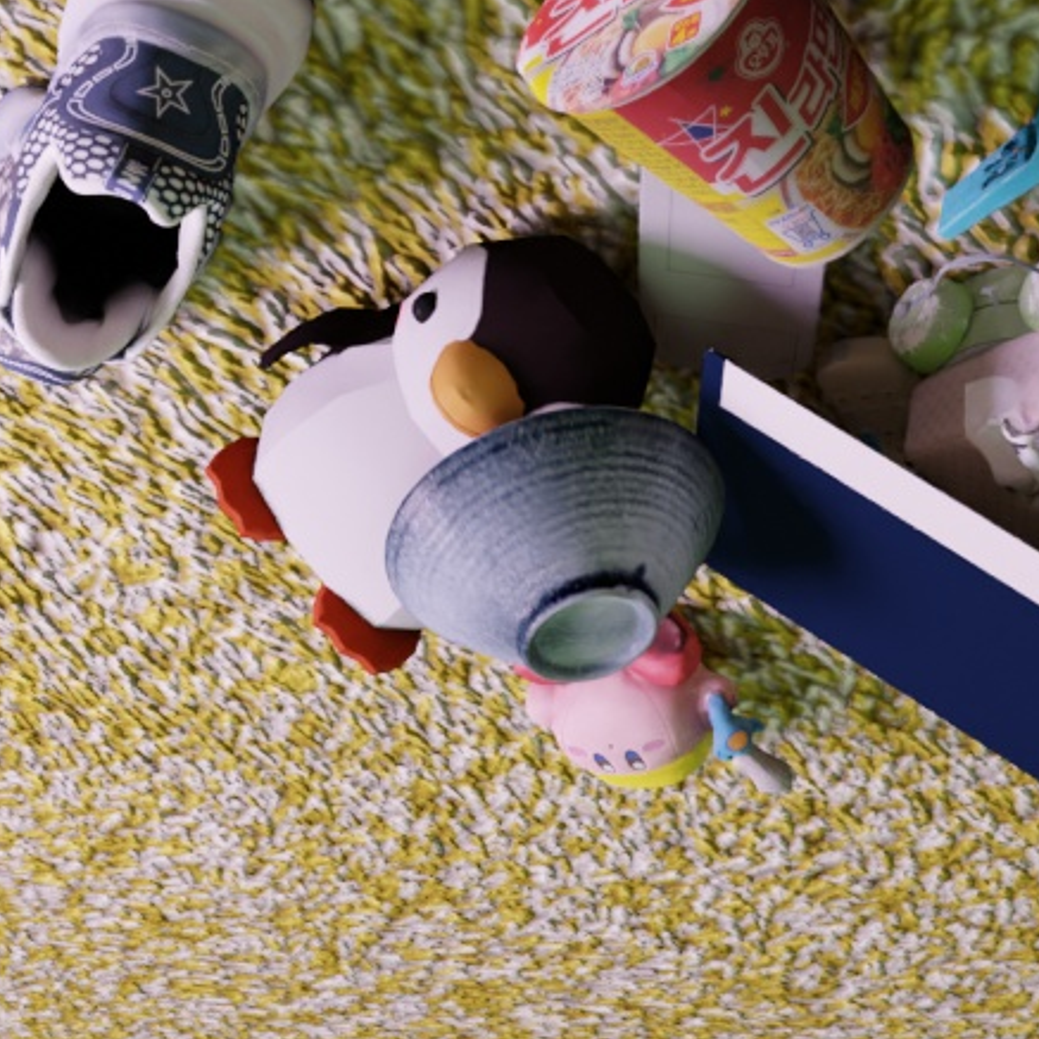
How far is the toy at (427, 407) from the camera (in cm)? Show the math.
Opposite edges: (623, 281), (312, 620)
Physical span parallel to the image plane ≈ 19.0 cm
Span in the image = sqrt((623 - 312)^2 + (620 - 281)^2) = 460 px
Focal length ≈ 2180 px
Depth = focal length * physical span / span in the image = 2180 * 19.0 / 460 = 90.0 cm
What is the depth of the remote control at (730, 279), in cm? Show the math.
Opposite edges: (642, 177), (802, 374)
Physical span parallel to the image plane ≈ 10.0 cm
Span in the image = sqrt((802 - 642)^2 + (374 - 177)^2) = 254 px
Depth = focal length * physical span / span in the image = 2180 * 10.0 / 254 = 85.8 cm
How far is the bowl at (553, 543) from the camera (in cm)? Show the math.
Opposite edges: (384, 543), (713, 543)
Physical span parallel to the image plane ≈ 12.6 cm
Span in the image = 713 - 384 = 329 px
Depth = focal length * physical span / span in the image = 2180 * 12.6 / 329 = 83.5 cm
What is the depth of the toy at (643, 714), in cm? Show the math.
Opposite edges: (527, 679), (792, 784)
Physical span parallel to the image plane ≈ 14.6 cm
Span in the image = sqrt((792 - 527)^2 + (784 - 679)^2) = 285 px
Depth = focal length * physical span / span in the image = 2180 * 14.6 / 285 = 111.7 cm
